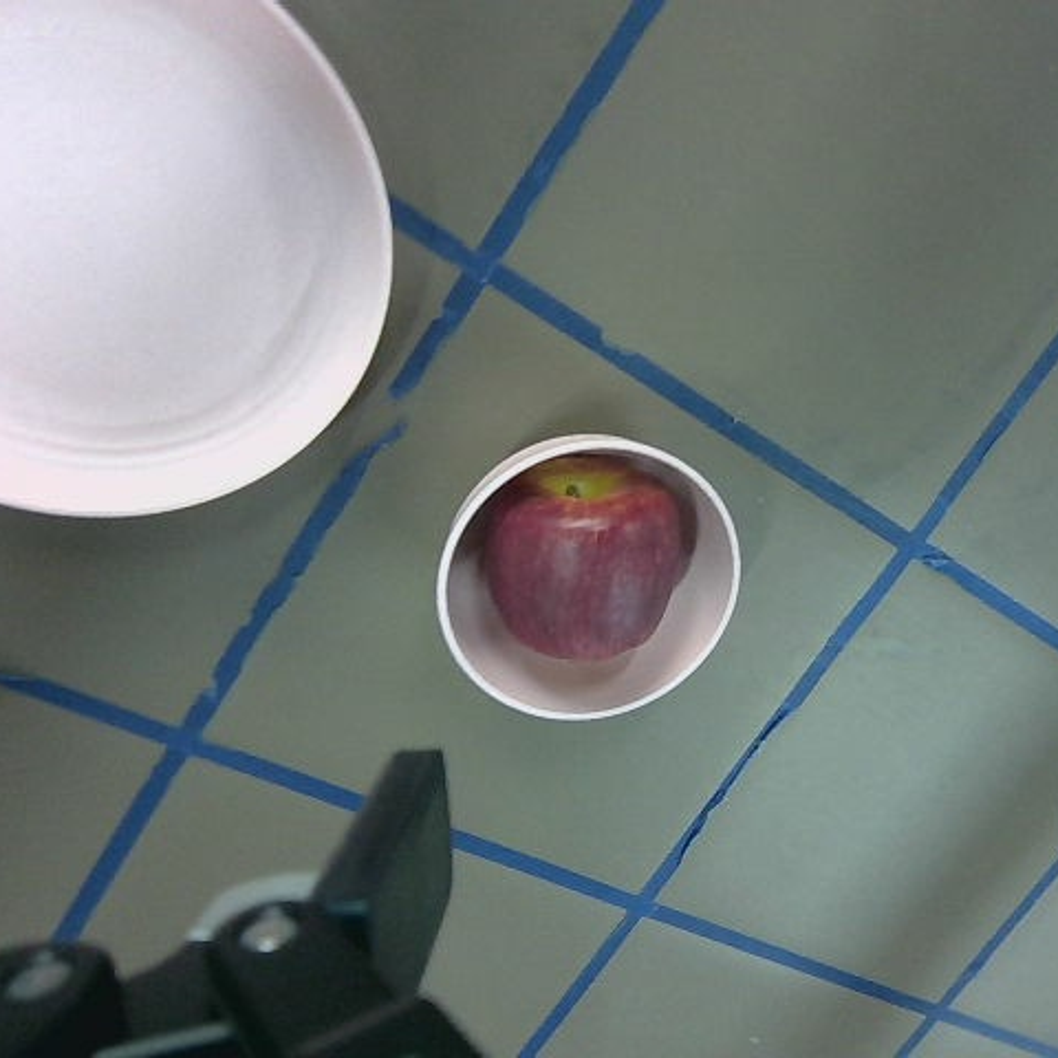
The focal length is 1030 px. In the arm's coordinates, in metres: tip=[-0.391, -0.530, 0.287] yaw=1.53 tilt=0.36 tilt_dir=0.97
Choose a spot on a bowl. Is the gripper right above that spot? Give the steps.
Bowl: at (552, 688)
Where the gripper would land: (506, 365)
Offset right in the picture: about 0.003 m
Offset up in the picture: about -0.128 m
Picture right, in the arm's axes = (cos(yaw), sin(yaw)) = (cos(1.53), sin(1.53)) = (0.041, 0.999)
Picture up, in the arm's axes = (-sin(yaw), cos(yaw)) = (-0.999, 0.041)
Move = offset right * picture right + offset up * picture up = 0.003 * (0.041, 0.999) + (-0.128) * (-0.999, 0.041) = (0.128, -0.002) m
Goal = tip + move = (-0.391, -0.530) + (0.128, -0.002) = (-0.263, -0.532) m
Length of the move = sqrt(0.128^2 + (-0.002)^2) = 0.128 m
Lined up (within 0.02 m)? 0.128 >= 0.02, so no
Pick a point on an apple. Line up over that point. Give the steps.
Apple: at (585, 530)
Where the gripper would land: (506, 365)
Offset right in the picture: about 0.017 m
Offset up in the picture: about -0.049 m
Picture right, in the arm's axes = (cos(yaw), sin(yaw)) = (cos(1.53), sin(1.53)) = (0.041, 0.999)
Picture up, in the arm's axes = (-sin(yaw), cos(yaw)) = (-0.999, 0.041)
Move = offset right * picture right + offset up * picture up = 0.017 * (0.041, 0.999) + (-0.049) * (-0.999, 0.041) = (0.050, 0.015) m
Goal = tip + move = (-0.391, -0.530) + (0.050, 0.015) = (-0.341, -0.515) m
Length of the move = sqrt(0.050^2 + 0.015^2) = 0.052 m
Already lined up (within 0.02 m)? 0.052 >= 0.02, so no
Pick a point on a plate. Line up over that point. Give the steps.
Plate: at (173, 221)
Where the gripper would land: (506, 365)
Offset right in the picture: about -0.110 m
Offset up in the picture: about 0.061 m
Picture right, in the arm's axes = (cos(yaw), sin(yaw)) = (cos(1.53), sin(1.53)) = (0.041, 0.999)
Picture up, in the arm's axes = (-sin(yaw), cos(yaw)) = (-0.999, 0.041)
Move = offset right * picture right + offset up * picture up = -0.110 * (0.041, 0.999) + 0.061 * (-0.999, 0.041) = (-0.065, -0.107) m
Goal = tip + move = (-0.391, -0.530) + (-0.065, -0.107) = (-0.456, -0.637) m
Length of the move = sqrt((-0.065)^2 + (-0.107)^2) = 0.125 m
Already lined up (within 0.02 m)? 0.125 >= 0.02, so no
